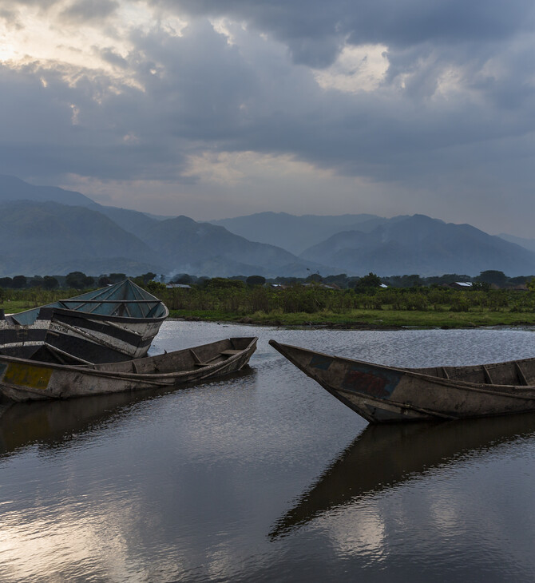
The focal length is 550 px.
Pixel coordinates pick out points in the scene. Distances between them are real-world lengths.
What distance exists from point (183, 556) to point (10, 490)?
4.45 m

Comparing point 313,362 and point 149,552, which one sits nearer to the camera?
point 149,552

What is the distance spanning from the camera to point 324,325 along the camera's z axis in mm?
42656

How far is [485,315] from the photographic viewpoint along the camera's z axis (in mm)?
46719

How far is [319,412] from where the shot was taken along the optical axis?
16125mm

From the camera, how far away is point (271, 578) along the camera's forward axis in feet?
24.5

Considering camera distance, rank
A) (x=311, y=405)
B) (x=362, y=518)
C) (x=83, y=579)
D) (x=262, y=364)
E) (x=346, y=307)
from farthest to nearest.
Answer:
1. (x=346, y=307)
2. (x=262, y=364)
3. (x=311, y=405)
4. (x=362, y=518)
5. (x=83, y=579)

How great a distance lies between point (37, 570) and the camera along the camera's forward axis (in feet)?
25.2

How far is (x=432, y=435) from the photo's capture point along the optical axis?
44.9ft

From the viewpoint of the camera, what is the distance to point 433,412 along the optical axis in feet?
46.6

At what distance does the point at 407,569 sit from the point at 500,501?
125 inches

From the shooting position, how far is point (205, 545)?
328 inches

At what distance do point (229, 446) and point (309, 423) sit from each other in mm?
2819

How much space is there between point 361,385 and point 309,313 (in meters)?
35.8

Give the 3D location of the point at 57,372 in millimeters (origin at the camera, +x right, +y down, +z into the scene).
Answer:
(-6363, 2460, 16578)

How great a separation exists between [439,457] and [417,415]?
1887 millimetres

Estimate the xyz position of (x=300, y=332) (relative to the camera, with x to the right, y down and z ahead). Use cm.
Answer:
(232, 288, 3825)

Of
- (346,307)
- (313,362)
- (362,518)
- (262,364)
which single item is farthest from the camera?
(346,307)

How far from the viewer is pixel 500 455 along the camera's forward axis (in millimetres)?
12453

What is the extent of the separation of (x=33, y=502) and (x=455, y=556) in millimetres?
7281

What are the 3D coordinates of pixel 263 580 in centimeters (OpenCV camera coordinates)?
(-5, 392, 741)

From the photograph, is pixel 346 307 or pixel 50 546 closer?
pixel 50 546

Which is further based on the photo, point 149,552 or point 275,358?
point 275,358
